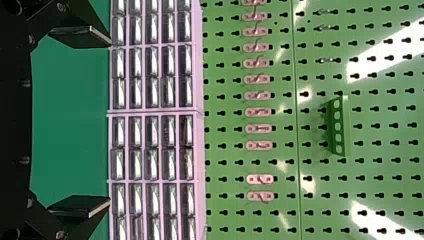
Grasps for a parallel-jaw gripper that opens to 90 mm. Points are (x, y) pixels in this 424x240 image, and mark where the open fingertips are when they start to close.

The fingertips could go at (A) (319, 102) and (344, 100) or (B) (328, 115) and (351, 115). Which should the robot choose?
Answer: B

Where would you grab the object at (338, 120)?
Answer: [[327, 118], [353, 115]]

